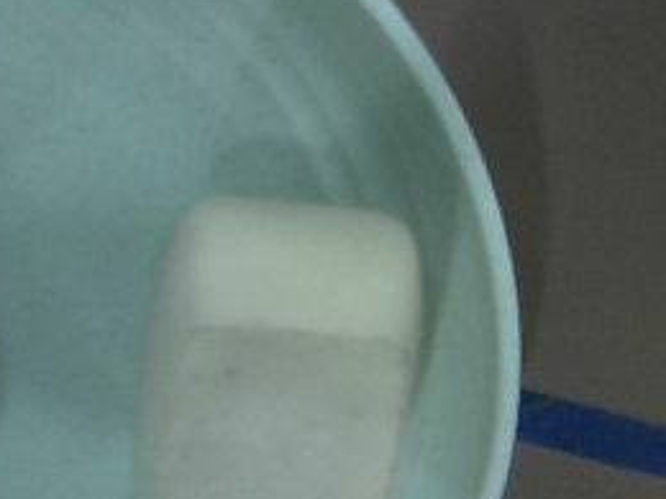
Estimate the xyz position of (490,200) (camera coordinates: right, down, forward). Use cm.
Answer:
(2.2, -0.7, 17.2)

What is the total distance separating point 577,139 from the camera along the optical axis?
0.650 ft

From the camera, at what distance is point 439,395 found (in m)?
0.19

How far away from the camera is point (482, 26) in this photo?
18.8 cm

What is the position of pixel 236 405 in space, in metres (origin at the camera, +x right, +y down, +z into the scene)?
(-0.013, 0.020, 0.157)

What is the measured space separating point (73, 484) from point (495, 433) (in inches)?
2.87

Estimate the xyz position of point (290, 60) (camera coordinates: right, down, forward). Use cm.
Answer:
(-0.6, -2.8, 17.3)

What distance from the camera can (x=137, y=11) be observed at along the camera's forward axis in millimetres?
173

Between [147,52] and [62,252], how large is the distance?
36 mm

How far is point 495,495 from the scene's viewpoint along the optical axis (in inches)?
7.55

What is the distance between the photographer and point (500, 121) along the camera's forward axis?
195 millimetres

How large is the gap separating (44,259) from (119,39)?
0.04 m

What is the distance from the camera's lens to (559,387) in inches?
8.55

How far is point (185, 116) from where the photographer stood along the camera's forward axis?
18.2 centimetres

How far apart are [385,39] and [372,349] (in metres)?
0.04

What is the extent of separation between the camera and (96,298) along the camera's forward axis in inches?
7.61

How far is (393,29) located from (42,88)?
5.6 centimetres
